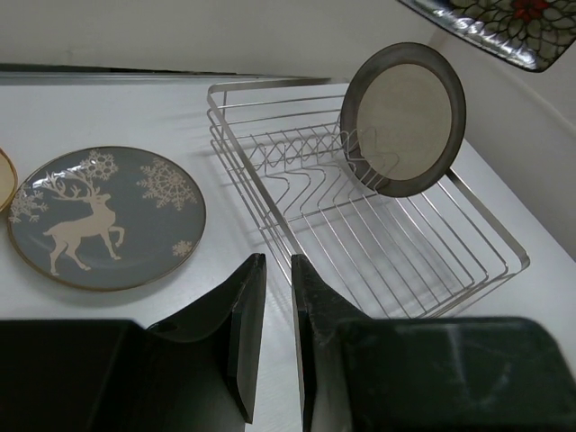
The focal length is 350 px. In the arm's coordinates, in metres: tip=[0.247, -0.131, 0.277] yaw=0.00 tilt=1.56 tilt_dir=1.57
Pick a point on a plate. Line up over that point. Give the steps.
Plate: pixel (106, 218)
Spot straight below the gripper: (208, 396)
Gap right in the image: about -0.150 m
Gap up in the image: about 0.186 m
Image right, in the arm's axes = (cos(yaw), sin(yaw)) = (cos(0.00), sin(0.00)) = (1.000, 0.000)
Image up, in the arm's axes = (-sin(yaw), cos(yaw)) = (0.000, 1.000)
Move = gap right * image right + gap up * image up = -0.150 * (1.000, 0.000) + 0.186 * (0.000, 1.000) = (-0.150, 0.186) m
Target = tip + move = (0.247, -0.131) + (-0.150, 0.186) = (0.097, 0.055) m
Distance to move = sqrt((-0.150)^2 + 0.186^2) = 0.239 m
Lined up before the move (within 0.02 m)? 0.239 >= 0.02, so no
